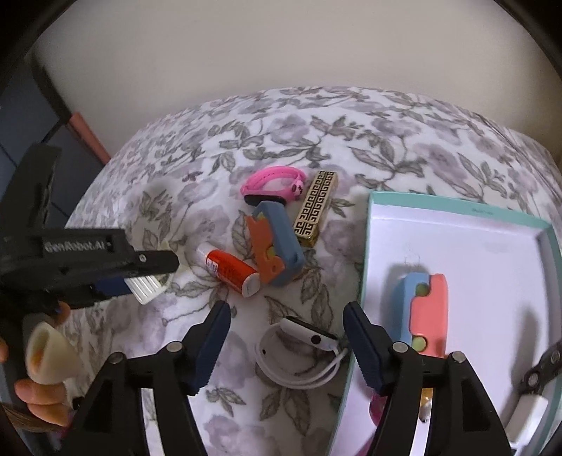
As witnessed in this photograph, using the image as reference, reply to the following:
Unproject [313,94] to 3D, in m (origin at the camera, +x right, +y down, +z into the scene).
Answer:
(0.055, -0.291, 0.334)

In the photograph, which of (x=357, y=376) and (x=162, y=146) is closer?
(x=357, y=376)

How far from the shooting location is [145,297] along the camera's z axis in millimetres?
152

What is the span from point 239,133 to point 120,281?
0.274m

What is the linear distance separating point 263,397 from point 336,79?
50.2 centimetres

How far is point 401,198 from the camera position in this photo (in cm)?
15.3

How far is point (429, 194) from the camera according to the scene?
17.7 centimetres

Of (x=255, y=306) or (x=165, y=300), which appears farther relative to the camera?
(x=165, y=300)

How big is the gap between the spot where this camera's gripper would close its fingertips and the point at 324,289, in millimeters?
44

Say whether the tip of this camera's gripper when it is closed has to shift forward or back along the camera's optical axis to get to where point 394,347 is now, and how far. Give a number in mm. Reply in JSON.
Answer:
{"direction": "back", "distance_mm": 58}

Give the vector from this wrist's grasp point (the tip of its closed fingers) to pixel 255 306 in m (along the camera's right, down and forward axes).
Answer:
(-0.024, 0.011, 0.040)

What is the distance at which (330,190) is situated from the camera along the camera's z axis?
0.625 ft

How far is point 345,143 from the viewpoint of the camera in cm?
23.6

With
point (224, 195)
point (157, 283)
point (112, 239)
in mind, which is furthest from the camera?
point (224, 195)

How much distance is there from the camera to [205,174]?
278mm

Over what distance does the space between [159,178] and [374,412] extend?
41.5cm

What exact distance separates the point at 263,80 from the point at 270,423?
22.69 inches

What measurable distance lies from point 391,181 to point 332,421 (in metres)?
0.219

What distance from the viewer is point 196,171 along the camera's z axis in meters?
0.290

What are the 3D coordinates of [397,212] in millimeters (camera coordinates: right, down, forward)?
(96, -30, 165)

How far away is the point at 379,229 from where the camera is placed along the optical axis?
17.1cm

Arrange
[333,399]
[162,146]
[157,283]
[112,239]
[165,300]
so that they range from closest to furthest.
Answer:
1. [112,239]
2. [333,399]
3. [157,283]
4. [165,300]
5. [162,146]

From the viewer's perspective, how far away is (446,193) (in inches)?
6.72

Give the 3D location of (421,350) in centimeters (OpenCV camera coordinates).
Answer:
(8.4, 6.4, 10.2)

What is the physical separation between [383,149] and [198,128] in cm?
37.0

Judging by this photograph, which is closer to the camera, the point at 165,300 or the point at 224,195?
the point at 165,300

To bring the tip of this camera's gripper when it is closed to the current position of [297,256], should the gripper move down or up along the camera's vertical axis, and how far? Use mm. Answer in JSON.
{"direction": "up", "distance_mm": 30}
